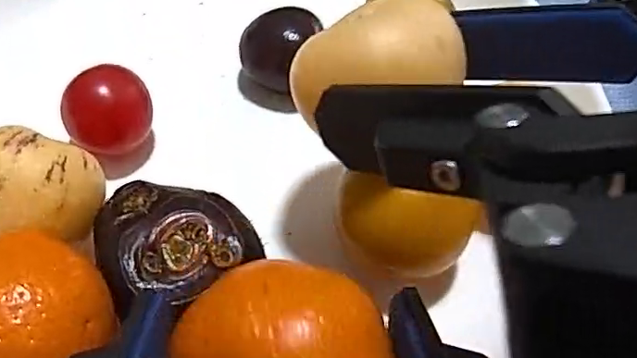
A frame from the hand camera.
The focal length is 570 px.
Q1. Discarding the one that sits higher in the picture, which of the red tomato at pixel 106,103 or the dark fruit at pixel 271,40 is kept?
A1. The red tomato.

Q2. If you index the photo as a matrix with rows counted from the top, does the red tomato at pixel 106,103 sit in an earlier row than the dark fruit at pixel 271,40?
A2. No.

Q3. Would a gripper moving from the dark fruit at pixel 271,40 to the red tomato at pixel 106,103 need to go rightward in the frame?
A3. No.

